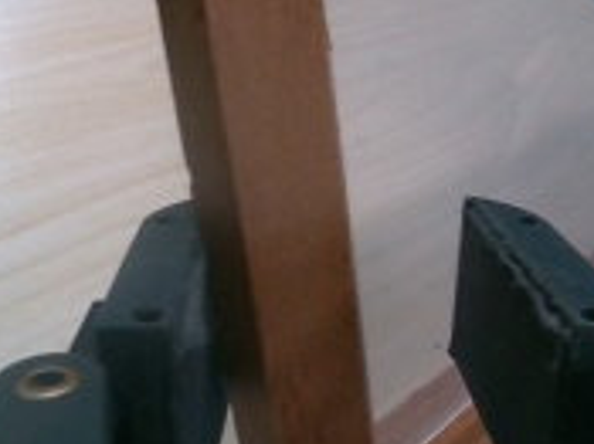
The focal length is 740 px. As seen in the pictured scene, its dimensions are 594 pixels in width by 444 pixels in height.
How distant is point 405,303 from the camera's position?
0.11 m

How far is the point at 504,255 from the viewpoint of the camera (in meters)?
0.09

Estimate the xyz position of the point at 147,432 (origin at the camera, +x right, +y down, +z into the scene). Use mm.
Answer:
(-15, 21, 72)

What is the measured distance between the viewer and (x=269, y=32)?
75 millimetres

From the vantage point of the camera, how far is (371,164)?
0.10 m

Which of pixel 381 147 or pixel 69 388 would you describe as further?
pixel 381 147

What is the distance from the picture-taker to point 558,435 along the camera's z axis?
7.2 cm

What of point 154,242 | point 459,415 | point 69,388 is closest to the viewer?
point 69,388

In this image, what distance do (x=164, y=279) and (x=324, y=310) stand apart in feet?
0.06

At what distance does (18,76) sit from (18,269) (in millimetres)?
87

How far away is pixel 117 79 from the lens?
0.880ft

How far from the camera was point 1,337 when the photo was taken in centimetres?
17.8

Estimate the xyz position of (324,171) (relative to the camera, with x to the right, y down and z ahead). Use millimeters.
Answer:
(3, -6, 83)

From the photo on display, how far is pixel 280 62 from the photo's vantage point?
0.250 feet

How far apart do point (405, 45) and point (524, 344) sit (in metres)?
0.05

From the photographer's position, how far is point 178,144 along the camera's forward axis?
254 millimetres

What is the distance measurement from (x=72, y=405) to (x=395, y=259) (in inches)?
2.12

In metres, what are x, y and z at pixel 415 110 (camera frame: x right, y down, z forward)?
(0.017, -0.017, 0.109)

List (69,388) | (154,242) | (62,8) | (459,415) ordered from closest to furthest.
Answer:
(69,388) → (154,242) → (459,415) → (62,8)

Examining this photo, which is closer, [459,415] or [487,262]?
[487,262]

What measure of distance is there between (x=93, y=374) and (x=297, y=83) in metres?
0.04
